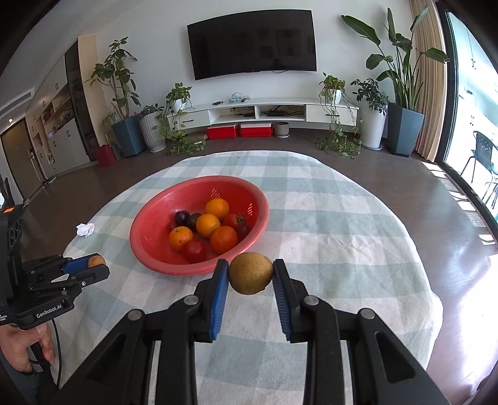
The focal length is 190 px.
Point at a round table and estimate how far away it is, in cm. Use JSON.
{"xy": [342, 218], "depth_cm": 29.3}
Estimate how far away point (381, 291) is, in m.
0.18
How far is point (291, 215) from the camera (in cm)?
31.1
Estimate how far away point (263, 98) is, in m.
1.84
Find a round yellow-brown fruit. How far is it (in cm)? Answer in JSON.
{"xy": [251, 273], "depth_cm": 11.0}
